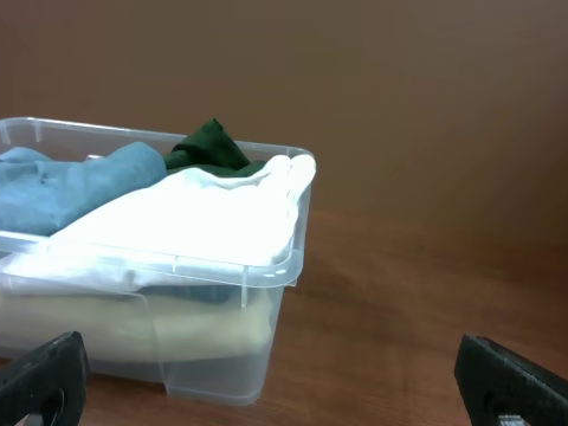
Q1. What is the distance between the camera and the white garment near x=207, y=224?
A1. 281mm

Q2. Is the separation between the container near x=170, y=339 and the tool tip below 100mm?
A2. no

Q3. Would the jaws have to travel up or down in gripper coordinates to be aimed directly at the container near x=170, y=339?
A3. down

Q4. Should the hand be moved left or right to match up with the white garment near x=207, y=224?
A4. left

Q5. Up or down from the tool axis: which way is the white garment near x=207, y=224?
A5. down

